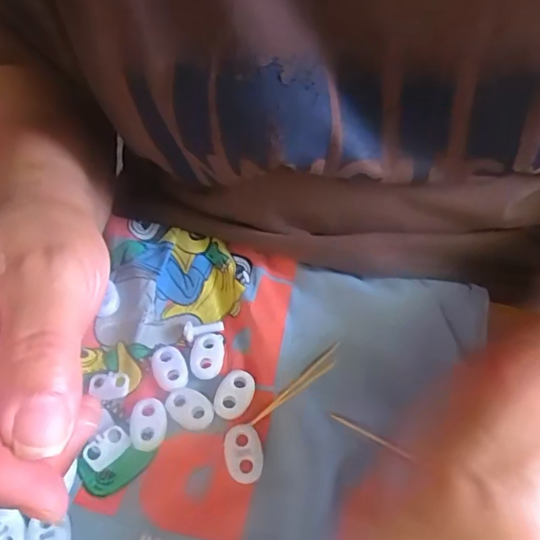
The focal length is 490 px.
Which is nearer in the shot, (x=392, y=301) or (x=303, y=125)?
(x=303, y=125)

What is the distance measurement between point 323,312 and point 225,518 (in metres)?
0.102

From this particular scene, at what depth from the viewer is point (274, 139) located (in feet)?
0.662

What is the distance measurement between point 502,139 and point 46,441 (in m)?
0.194

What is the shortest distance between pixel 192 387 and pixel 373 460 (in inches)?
3.29

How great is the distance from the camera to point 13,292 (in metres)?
0.147

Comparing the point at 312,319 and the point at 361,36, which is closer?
the point at 361,36

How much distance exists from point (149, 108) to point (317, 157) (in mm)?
78

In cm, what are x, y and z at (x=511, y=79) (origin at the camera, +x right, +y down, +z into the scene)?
(8.9, -7.0, 18.0)

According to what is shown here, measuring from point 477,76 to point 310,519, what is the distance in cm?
17.8

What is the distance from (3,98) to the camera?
0.274 m

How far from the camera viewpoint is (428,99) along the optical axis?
0.644ft

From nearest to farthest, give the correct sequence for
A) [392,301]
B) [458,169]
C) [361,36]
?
[361,36]
[458,169]
[392,301]

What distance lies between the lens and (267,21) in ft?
0.611

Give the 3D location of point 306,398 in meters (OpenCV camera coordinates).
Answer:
(0.016, 0.057, 0.217)

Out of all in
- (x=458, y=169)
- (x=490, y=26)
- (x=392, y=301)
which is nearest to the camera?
(x=490, y=26)

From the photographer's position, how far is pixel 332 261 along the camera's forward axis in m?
0.255

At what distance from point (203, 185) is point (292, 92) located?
0.249 feet

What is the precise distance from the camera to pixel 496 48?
0.175 m

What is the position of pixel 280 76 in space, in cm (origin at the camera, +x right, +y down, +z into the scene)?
(0.4, -7.6, 19.2)

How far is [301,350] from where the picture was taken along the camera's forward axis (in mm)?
233

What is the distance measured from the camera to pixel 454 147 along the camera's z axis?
8.14 inches

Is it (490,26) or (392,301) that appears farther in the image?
(392,301)
